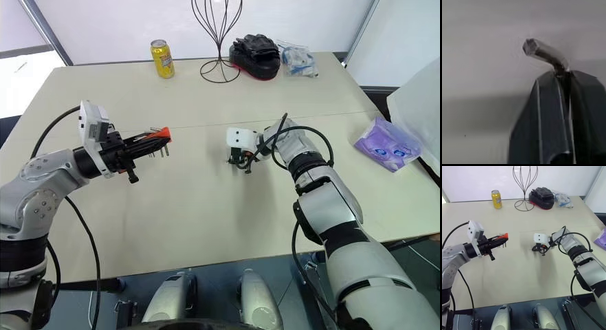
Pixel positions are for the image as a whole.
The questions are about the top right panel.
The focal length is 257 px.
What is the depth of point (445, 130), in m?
0.095
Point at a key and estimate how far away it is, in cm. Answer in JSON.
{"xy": [544, 52], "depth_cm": 9.9}
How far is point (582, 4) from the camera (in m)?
0.106
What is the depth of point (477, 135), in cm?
9.5
